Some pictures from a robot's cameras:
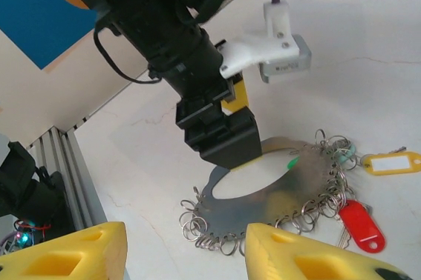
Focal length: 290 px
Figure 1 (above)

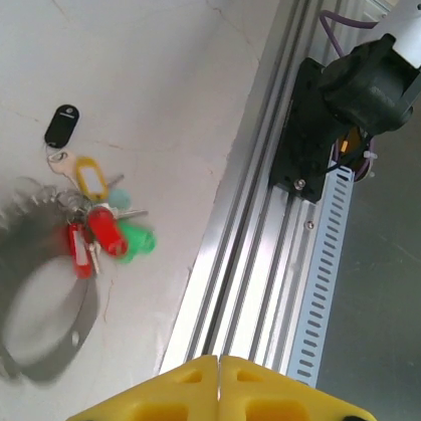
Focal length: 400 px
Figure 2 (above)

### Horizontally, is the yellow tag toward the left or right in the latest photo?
left

